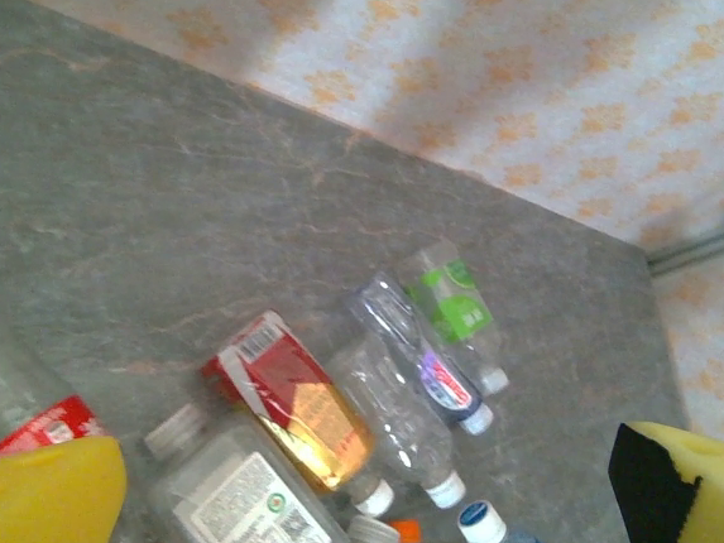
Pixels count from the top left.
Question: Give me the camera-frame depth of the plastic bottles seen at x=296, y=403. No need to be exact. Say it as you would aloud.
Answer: Three hundred sixty-six millimetres

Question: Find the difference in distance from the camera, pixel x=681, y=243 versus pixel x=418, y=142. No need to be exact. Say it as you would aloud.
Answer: One hundred seventy-nine millimetres

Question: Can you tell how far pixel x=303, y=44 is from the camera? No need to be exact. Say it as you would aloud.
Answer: Four hundred eighty-nine millimetres

